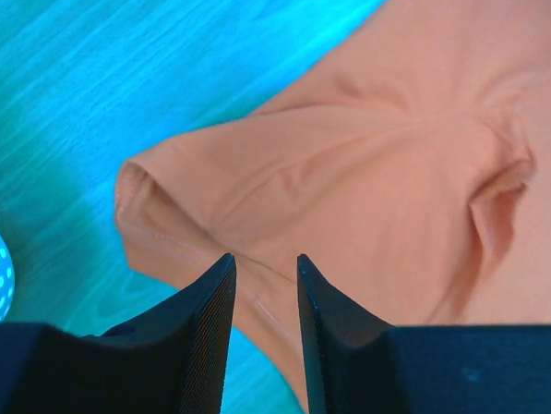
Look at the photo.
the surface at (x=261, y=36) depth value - 8.5 inches.
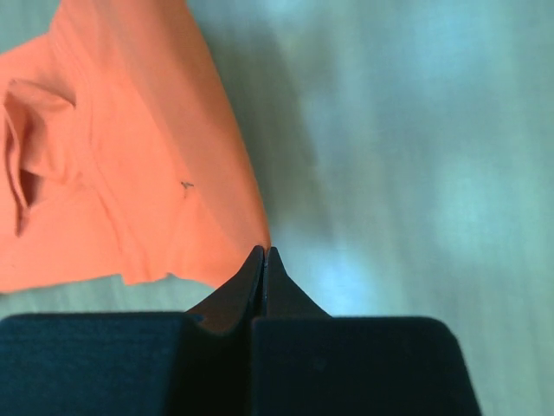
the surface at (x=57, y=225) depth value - 11.8 inches.
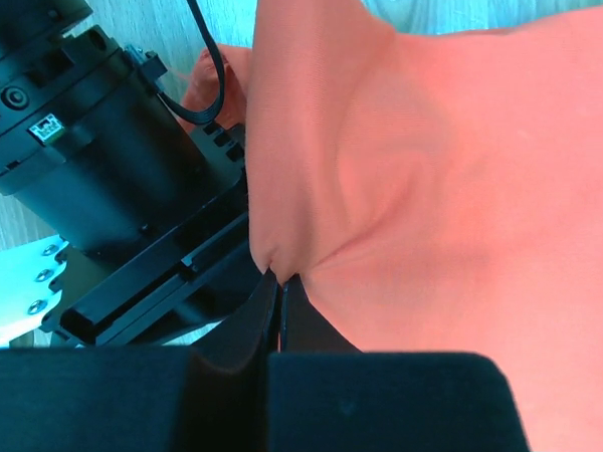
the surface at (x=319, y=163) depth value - 5.7 inches.
